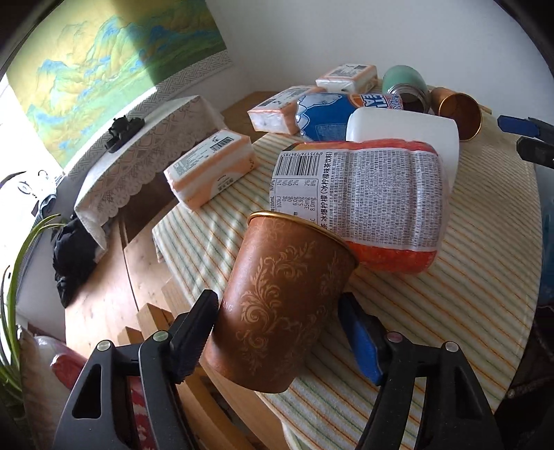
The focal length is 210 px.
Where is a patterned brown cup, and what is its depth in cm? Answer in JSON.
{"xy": [284, 305], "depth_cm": 9.0}
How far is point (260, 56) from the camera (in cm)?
112.6
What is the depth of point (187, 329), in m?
0.078
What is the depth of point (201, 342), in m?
0.085
